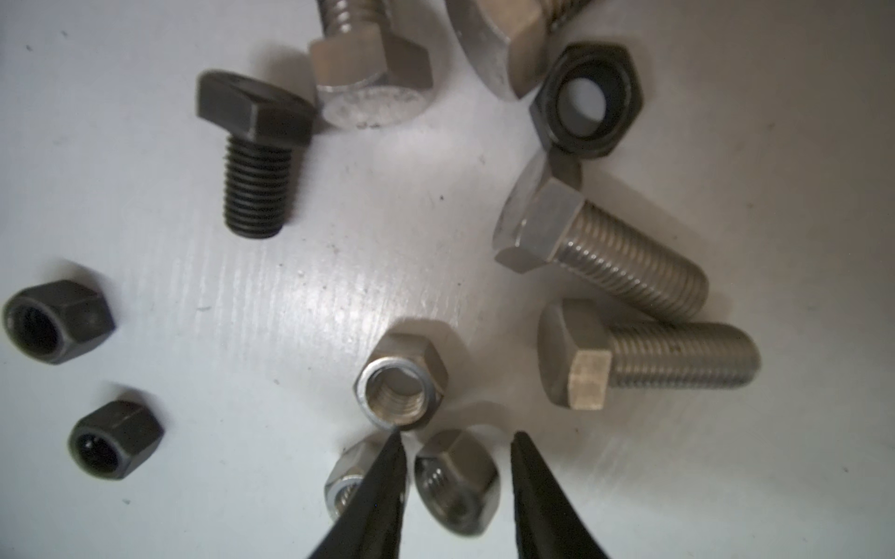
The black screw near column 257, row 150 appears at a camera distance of 7 cm.
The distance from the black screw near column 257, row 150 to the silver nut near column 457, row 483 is 10 cm.
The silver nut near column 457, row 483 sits 9 cm from the camera.
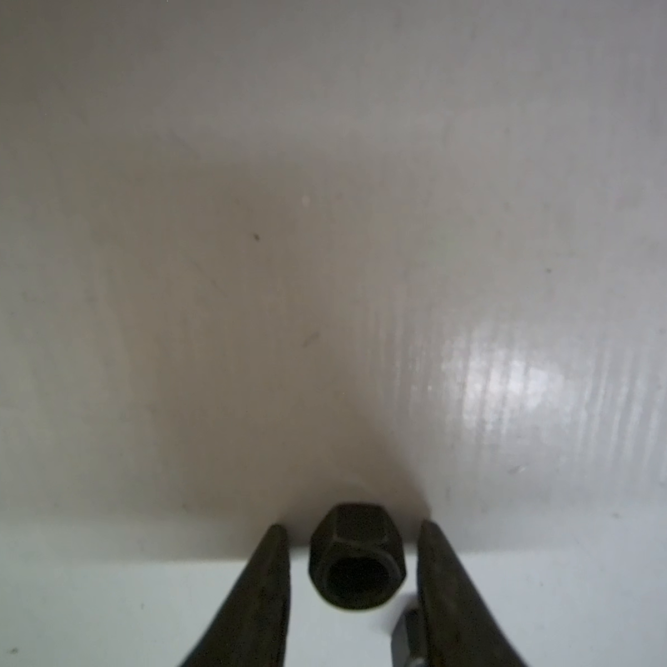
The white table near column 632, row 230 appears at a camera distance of 7 cm.
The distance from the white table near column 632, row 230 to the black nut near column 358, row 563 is 9 cm.
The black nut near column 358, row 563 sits 9 cm from the camera.
